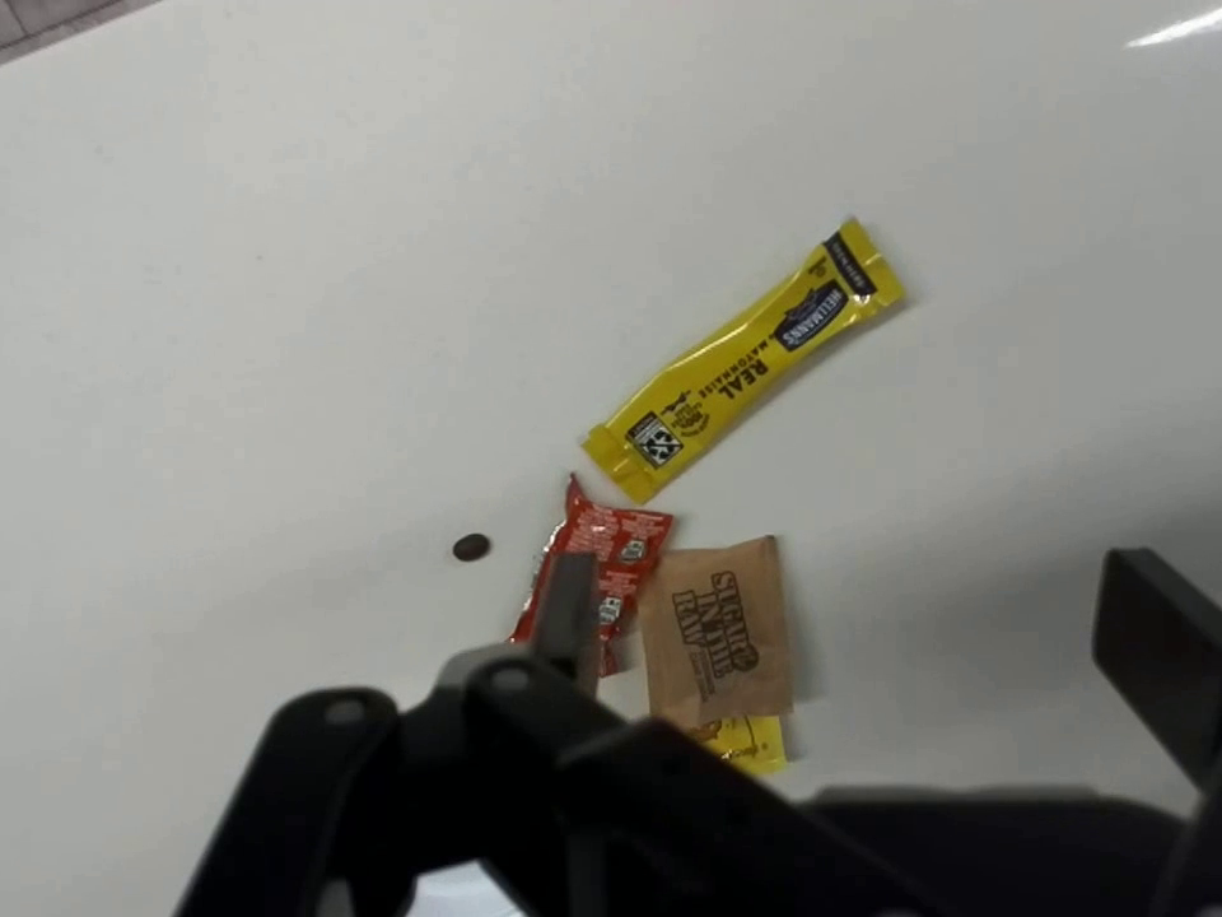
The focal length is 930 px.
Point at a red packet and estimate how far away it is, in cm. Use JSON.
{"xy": [612, 533], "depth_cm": 29.4}
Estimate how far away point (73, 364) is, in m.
0.27
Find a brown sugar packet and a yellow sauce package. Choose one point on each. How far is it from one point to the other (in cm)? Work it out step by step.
Brown sugar packet: pixel (714, 596), depth ≈ 30.6 cm
Yellow sauce package: pixel (680, 412), depth ≈ 28.9 cm
Gap in the image plane ≈ 6.1 cm
Depth gap = 30.6 - 28.9 = 1.7 cm
Total distance = sqrt(gap in the image plane^2 + depth gap^2) = sqrt(6.1^2 + 1.7^2) = 6.3 cm
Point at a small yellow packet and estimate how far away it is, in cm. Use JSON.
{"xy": [742, 740], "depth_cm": 32.5}
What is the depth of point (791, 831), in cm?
8.2
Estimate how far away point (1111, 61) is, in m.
0.28
